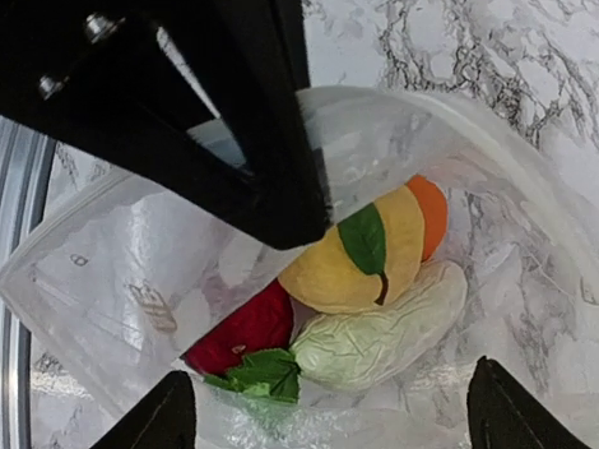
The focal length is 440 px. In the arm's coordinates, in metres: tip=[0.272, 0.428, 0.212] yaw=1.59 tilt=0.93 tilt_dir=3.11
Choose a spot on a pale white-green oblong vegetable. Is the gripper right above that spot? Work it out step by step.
Pale white-green oblong vegetable: at (343, 352)
Where the gripper would land: (311, 387)
Gap right in the picture ≈ 0.015 m
Gap up in the picture ≈ 0.017 m
Picture right, in the arm's axes = (cos(yaw), sin(yaw)) = (cos(1.59), sin(1.59)) = (-0.019, 1.000)
Picture up, in the arm's axes = (-sin(yaw), cos(yaw)) = (-1.000, -0.019)
Move = gap right * picture right + gap up * picture up = 0.015 * (-0.019, 1.000) + 0.017 * (-1.000, -0.019) = (-0.017, 0.015) m
New position = tip + move = (0.272, 0.428) + (-0.017, 0.015) = (0.255, 0.443) m
Length of the move = sqrt((-0.017)^2 + 0.015^2) = 0.023 m
Lined up (within 0.02 m)? 0.023 >= 0.02, so no
